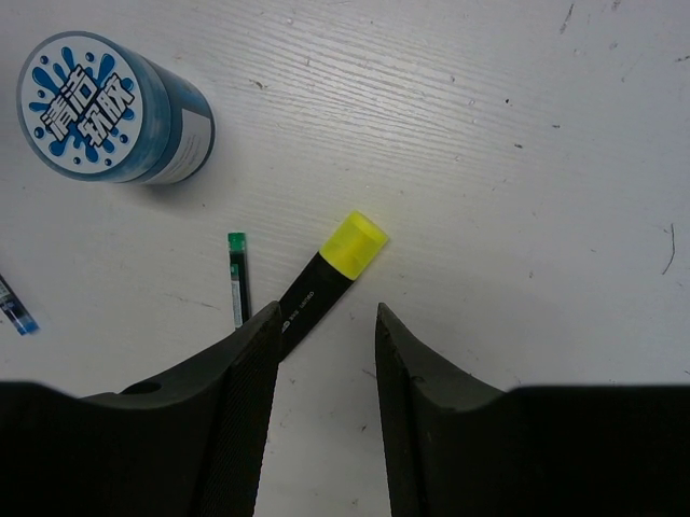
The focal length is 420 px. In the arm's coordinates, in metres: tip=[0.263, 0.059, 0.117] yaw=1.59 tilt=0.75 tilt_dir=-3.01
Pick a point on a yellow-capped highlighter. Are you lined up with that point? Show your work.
Yellow-capped highlighter: at (358, 241)
Where the gripper would land if lowered straight down: (351, 271)
Error right in the picture: about 0.003 m
Error up in the picture: about 0.017 m
Picture right, in the arm's axes = (cos(yaw), sin(yaw)) = (cos(1.59), sin(1.59)) = (-0.019, 1.000)
Picture up, in the arm's axes = (-sin(yaw), cos(yaw)) = (-1.000, -0.019)
Move = error right * picture right + error up * picture up = 0.003 * (-0.019, 1.000) + 0.017 * (-1.000, -0.019) = (-0.017, 0.003) m
Target = tip + move = (0.263, 0.059) + (-0.017, 0.003) = (0.246, 0.062) m
Length of the move = sqrt((-0.017)^2 + 0.003^2) = 0.017 m
Lined up (within 0.02 m)? 0.017 < 0.02, so yes
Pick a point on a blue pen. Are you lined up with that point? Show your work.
Blue pen: at (15, 311)
Where the gripper would land if lowered straight down: (351, 271)
Error right in the picture: about -0.226 m
Error up in the picture: about -0.034 m
Picture right, in the arm's axes = (cos(yaw), sin(yaw)) = (cos(1.59), sin(1.59)) = (-0.019, 1.000)
Picture up, in the arm's axes = (-sin(yaw), cos(yaw)) = (-1.000, -0.019)
Move = error right * picture right + error up * picture up = -0.226 * (-0.019, 1.000) + (-0.034) * (-1.000, -0.019) = (0.038, -0.225) m
Target = tip + move = (0.263, 0.059) + (0.038, -0.225) = (0.301, -0.166) m
Length of the move = sqrt(0.038^2 + (-0.225)^2) = 0.228 m
Lined up (within 0.02 m)? 0.228 >= 0.02, so no
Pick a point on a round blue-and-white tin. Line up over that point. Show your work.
Round blue-and-white tin: at (106, 115)
Where the gripper would land if lowered straight down: (351, 271)
Error right in the picture: about -0.104 m
Error up in the picture: about 0.076 m
Picture right, in the arm's axes = (cos(yaw), sin(yaw)) = (cos(1.59), sin(1.59)) = (-0.019, 1.000)
Picture up, in the arm's axes = (-sin(yaw), cos(yaw)) = (-1.000, -0.019)
Move = error right * picture right + error up * picture up = -0.104 * (-0.019, 1.000) + 0.076 * (-1.000, -0.019) = (-0.074, -0.105) m
Target = tip + move = (0.263, 0.059) + (-0.074, -0.105) = (0.189, -0.046) m
Length of the move = sqrt((-0.074)^2 + (-0.105)^2) = 0.128 m
Already lined up (within 0.02 m)? 0.128 >= 0.02, so no
